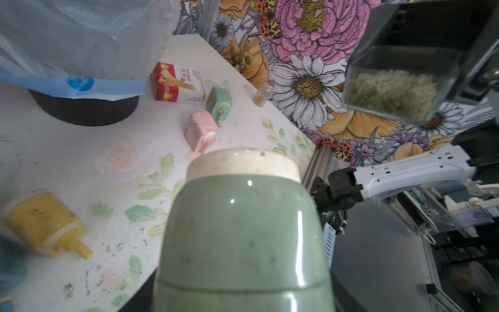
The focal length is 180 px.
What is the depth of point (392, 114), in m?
0.11
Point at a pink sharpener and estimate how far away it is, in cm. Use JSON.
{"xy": [201, 132], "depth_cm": 40.4}
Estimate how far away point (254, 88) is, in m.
0.77
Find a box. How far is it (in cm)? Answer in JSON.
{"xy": [177, 86], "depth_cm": 49.6}
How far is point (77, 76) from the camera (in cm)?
26.7
